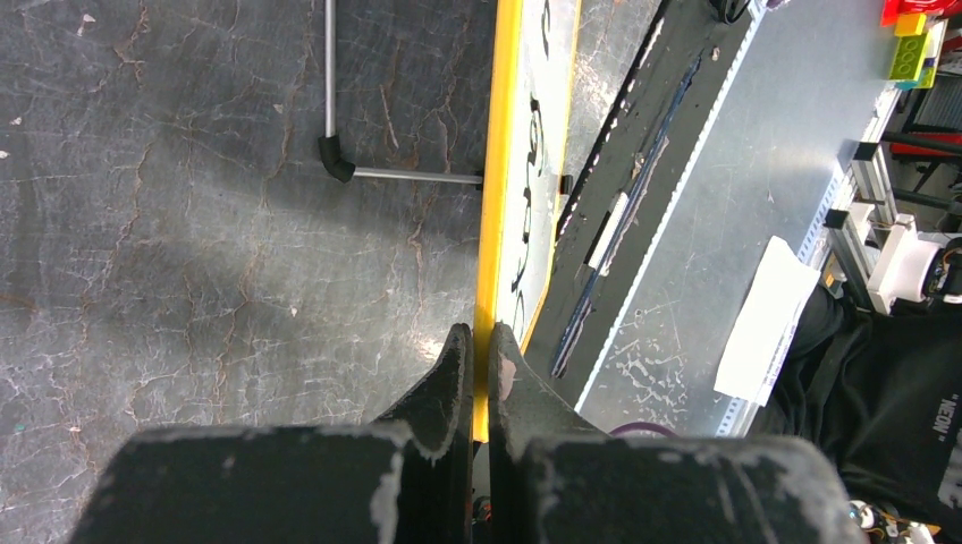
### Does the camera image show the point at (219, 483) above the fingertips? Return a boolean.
False

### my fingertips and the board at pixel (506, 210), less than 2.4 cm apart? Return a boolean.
False

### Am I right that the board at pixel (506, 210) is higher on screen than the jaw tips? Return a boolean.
True

